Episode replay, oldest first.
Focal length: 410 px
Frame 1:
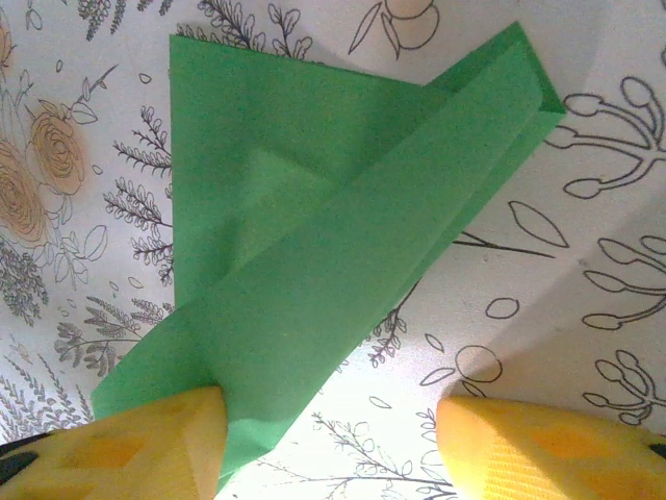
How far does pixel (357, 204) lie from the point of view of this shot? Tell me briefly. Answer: It's about 7.5 centimeters away.
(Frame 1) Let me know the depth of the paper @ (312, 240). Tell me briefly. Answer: Somewhere near 8.0 centimeters.
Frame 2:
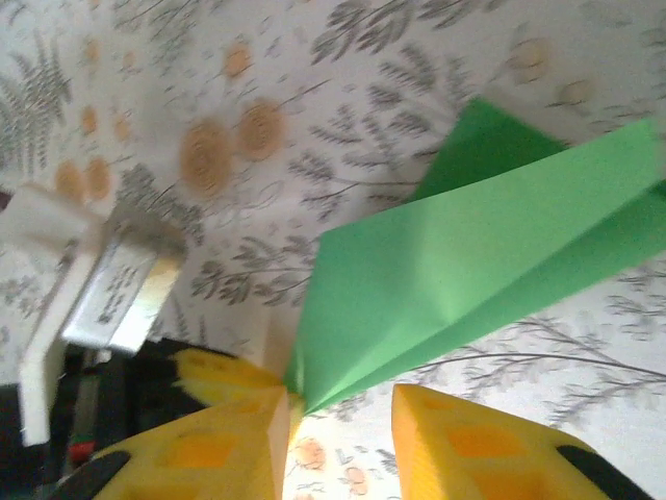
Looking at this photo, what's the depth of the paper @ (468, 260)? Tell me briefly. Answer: 13.1 centimeters.
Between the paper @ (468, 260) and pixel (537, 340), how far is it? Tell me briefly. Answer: It's about 4.1 centimeters.
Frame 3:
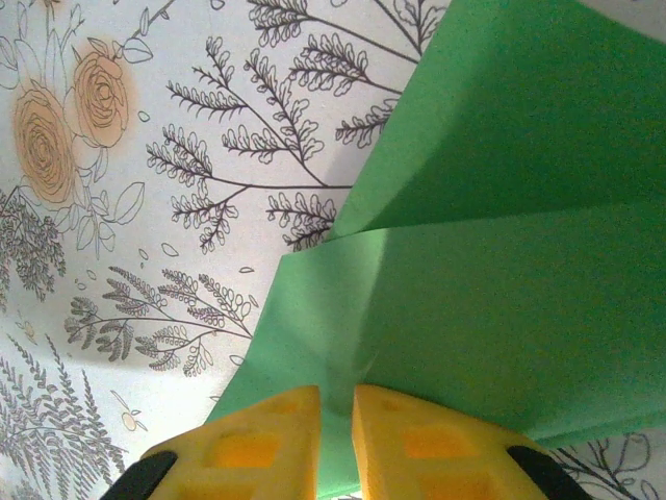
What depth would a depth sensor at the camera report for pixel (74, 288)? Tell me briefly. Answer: Approximately 15.1 centimeters.
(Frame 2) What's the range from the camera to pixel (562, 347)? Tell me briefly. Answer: 13.9 centimeters, roughly.
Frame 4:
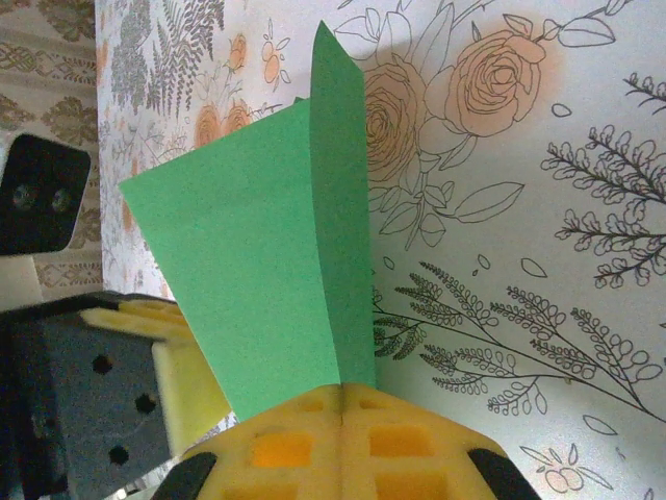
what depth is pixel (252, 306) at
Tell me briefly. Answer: Its depth is about 11.8 centimeters.
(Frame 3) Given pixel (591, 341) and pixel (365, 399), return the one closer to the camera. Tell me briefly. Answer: Looks like pixel (591, 341).
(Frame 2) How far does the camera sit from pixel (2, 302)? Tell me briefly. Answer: About 38.3 centimeters from the camera.
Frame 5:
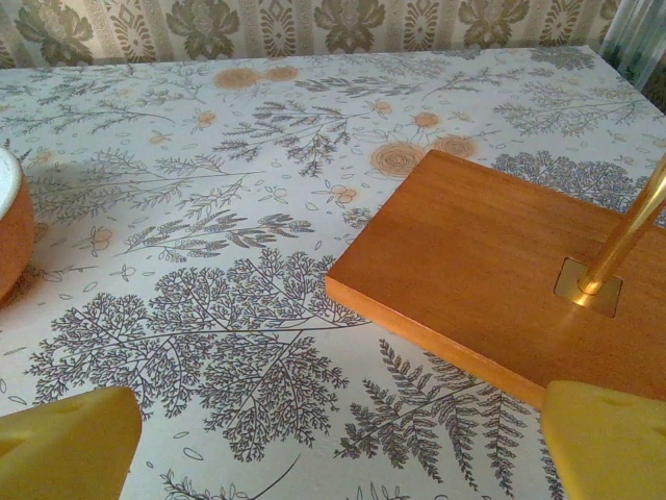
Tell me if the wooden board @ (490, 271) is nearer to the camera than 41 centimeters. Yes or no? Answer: Yes
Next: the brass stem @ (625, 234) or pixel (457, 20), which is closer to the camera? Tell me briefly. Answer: The brass stem @ (625, 234) is closer to the camera.
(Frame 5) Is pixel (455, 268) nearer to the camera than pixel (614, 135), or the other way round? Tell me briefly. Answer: Should be pixel (455, 268).
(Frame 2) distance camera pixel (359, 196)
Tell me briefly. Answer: 17.3 centimeters or so.
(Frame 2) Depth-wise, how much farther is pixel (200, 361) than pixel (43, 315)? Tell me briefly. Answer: It's 6.4 centimeters deeper.
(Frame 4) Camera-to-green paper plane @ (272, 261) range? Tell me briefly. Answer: Depth: 11.3 centimeters.
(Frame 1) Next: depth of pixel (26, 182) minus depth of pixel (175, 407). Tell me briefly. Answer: Approximately 6.7 centimeters.
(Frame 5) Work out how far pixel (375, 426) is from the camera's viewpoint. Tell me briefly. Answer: 16.4 centimeters or so.
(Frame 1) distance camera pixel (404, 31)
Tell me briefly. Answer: 6.8 centimeters from the camera.
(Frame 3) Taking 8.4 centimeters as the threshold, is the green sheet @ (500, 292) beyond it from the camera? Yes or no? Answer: No
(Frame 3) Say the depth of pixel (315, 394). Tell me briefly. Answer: Close to 8.4 centimeters.
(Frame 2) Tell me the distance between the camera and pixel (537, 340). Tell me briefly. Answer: I'd say 14.2 centimeters.
